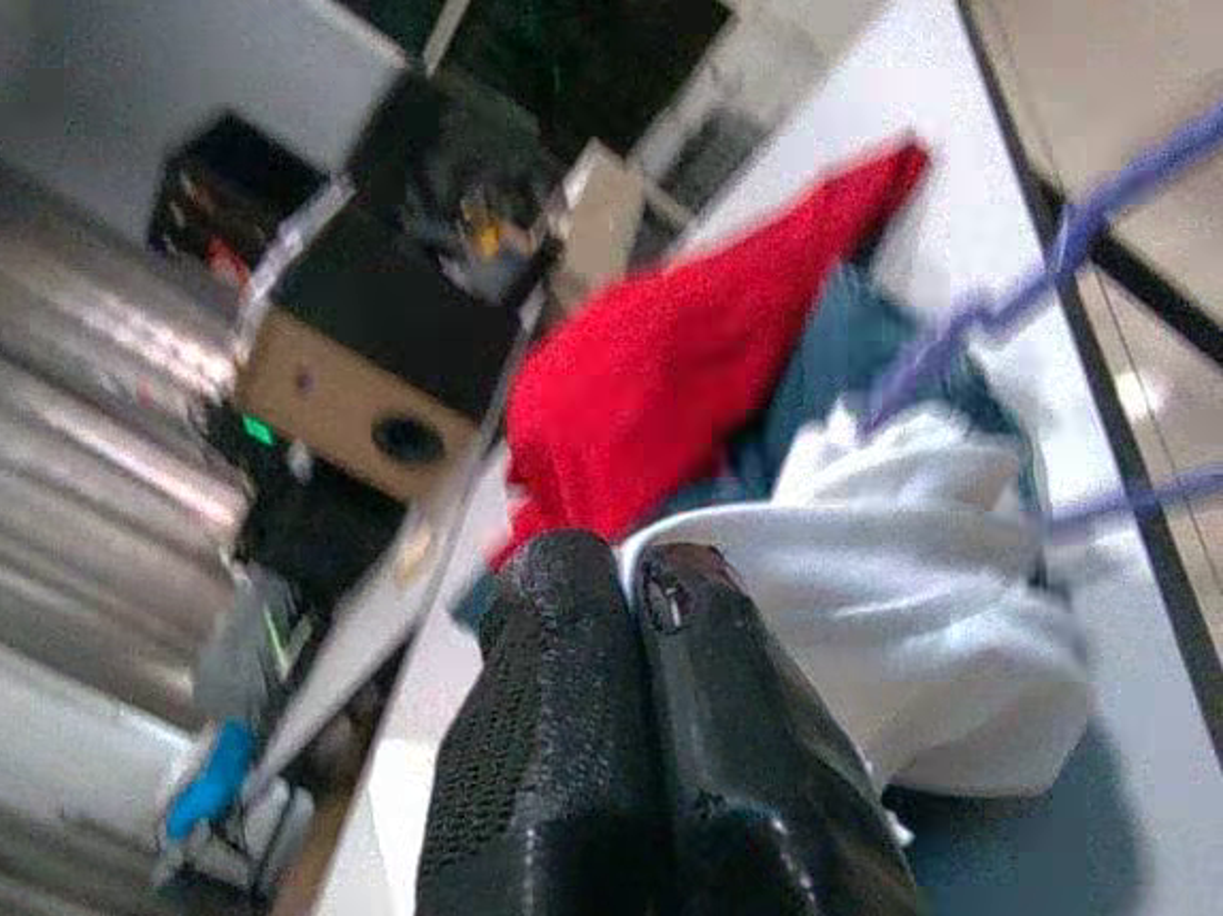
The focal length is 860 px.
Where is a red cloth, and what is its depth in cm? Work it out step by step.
Pixel: (629, 399)
Edge pixels: (517, 483), (905, 201)
Span in pixels = sqrt((905 - 517)^2 + (483 - 201)^2) = 480 px
Physical span: about 26.4 cm
Depth = focal length * physical span / span in pixels = 860 * 26.4 / 480 = 47.3 cm
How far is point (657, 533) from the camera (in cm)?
11.5
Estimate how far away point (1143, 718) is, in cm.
20.6
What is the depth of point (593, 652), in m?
0.070
